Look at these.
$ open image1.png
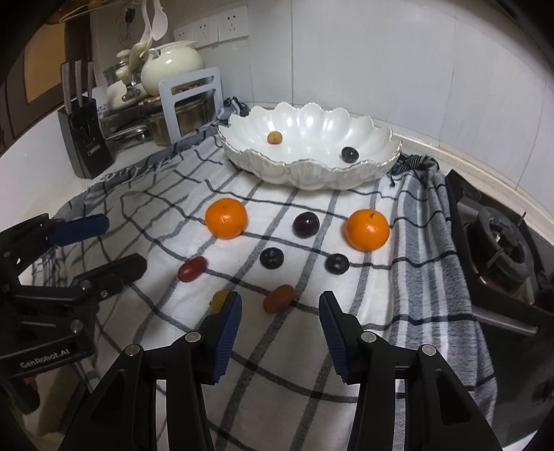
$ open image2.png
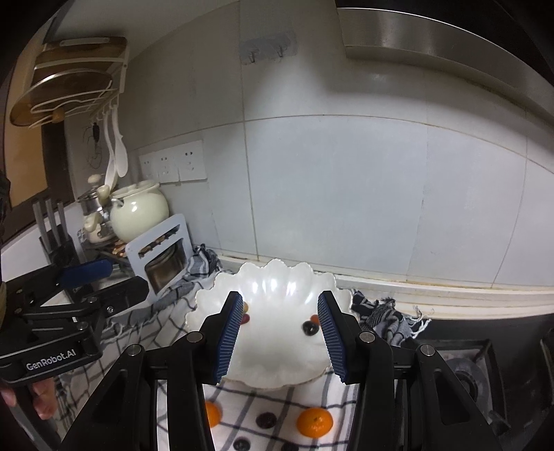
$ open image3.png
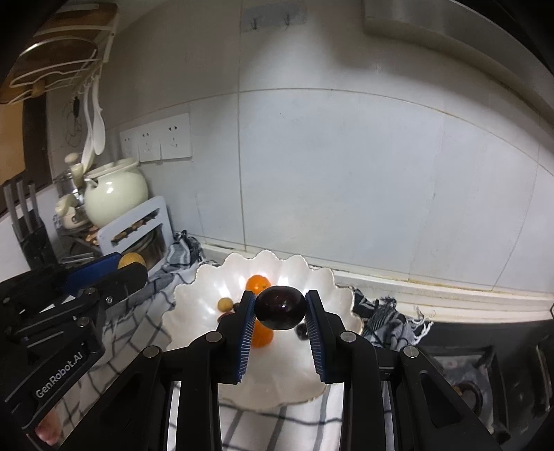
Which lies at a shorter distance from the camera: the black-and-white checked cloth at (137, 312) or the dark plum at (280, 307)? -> the dark plum
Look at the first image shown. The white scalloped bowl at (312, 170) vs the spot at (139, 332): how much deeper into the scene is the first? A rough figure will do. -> ~6cm
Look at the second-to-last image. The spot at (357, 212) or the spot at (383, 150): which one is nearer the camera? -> the spot at (383, 150)
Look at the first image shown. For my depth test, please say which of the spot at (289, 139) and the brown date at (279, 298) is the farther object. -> the spot at (289, 139)
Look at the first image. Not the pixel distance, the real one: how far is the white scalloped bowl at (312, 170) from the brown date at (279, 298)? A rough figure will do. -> ~13cm
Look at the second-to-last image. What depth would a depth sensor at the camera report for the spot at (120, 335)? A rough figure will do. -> ~33cm
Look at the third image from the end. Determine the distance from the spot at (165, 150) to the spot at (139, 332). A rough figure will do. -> ~35cm
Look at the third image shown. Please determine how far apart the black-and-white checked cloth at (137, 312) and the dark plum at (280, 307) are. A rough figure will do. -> ~36cm
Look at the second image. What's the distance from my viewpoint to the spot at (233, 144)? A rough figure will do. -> ~39cm
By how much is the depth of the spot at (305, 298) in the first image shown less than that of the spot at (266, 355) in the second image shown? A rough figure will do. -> 14cm
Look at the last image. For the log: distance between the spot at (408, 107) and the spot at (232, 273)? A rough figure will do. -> ~40cm
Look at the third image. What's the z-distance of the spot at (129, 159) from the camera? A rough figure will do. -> ~37cm
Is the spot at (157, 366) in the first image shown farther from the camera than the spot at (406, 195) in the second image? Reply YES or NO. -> NO
